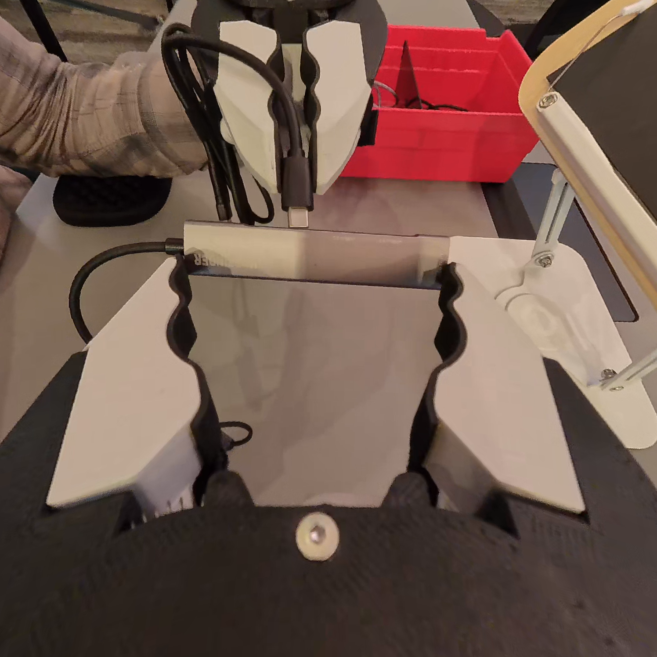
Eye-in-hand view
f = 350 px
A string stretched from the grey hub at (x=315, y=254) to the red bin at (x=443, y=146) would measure 35.7 cm.
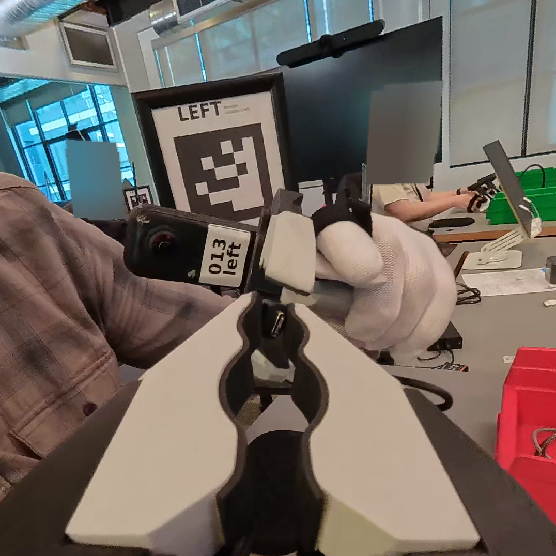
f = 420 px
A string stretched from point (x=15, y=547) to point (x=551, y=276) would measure 131.7 cm.
